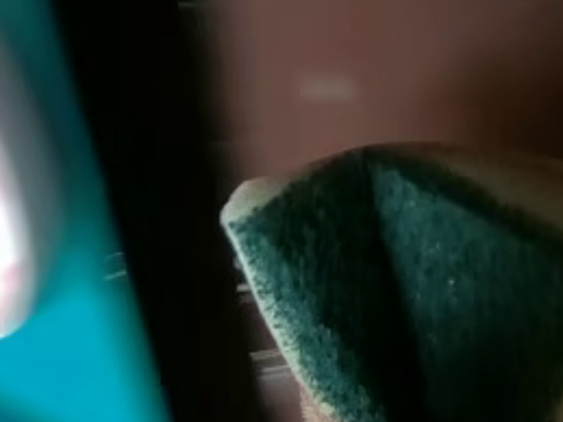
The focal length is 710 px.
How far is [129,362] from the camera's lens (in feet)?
0.891

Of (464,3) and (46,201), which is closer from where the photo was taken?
(464,3)

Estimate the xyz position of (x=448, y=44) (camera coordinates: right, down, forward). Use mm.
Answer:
(32, -32, 132)

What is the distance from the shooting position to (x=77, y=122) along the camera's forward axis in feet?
0.727

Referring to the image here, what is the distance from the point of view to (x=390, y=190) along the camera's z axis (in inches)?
3.18

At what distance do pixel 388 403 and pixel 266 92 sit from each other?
0.104m

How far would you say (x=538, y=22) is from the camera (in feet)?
0.389

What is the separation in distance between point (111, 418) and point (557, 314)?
0.857 ft

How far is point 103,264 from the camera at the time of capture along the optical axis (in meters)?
0.250

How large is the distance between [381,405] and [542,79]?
7.4 centimetres

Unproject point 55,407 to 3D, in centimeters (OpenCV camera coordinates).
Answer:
(-9.5, 8.6, 33.2)

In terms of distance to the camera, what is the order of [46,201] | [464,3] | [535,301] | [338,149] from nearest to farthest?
[535,301] < [464,3] < [338,149] < [46,201]

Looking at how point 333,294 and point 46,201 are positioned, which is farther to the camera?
point 46,201

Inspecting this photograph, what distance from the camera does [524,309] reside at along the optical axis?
0.072 meters

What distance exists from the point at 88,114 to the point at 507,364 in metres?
0.169

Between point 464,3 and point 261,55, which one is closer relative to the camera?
point 464,3

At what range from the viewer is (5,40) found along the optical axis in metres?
0.224

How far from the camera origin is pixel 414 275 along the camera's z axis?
0.078m

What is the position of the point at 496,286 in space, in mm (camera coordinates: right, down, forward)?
(23, 8, 74)

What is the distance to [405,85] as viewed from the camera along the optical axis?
14.3 centimetres

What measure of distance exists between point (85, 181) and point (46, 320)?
3.38 inches

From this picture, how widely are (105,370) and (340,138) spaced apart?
0.168 m

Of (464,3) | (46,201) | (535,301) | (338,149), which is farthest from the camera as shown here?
(46,201)
